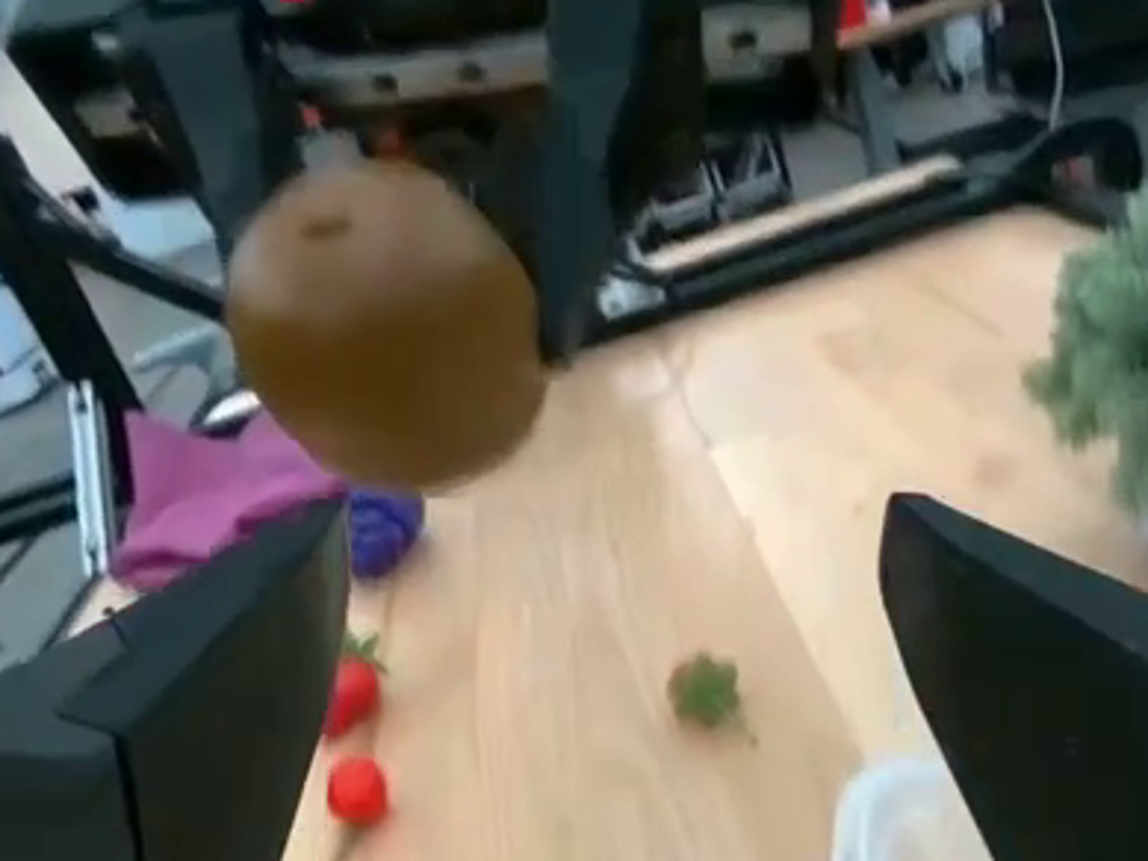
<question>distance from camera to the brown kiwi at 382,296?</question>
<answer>Approximately 14.3 centimeters.</answer>
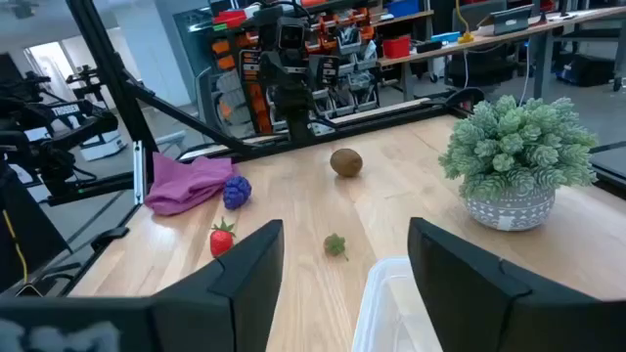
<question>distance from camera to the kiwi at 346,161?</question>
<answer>Approximately 55.1 centimeters.</answer>
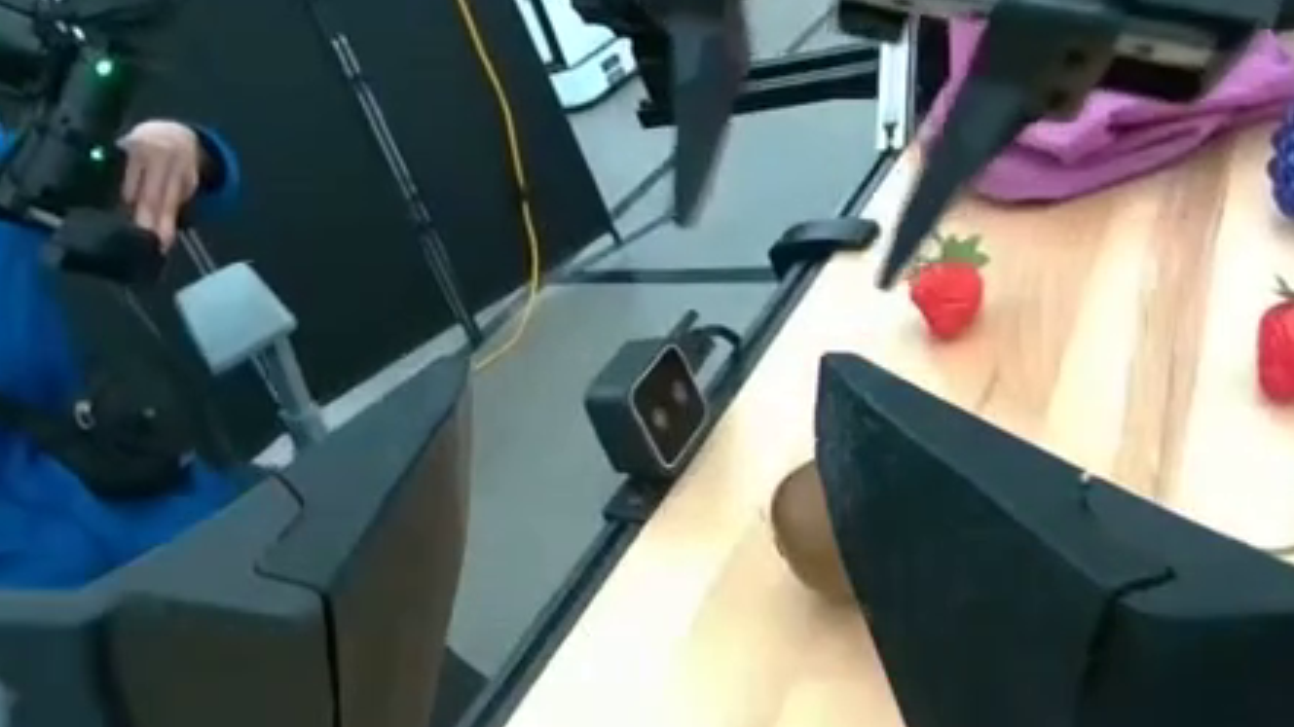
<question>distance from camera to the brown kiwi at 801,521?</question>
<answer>Approximately 31.4 centimeters.</answer>
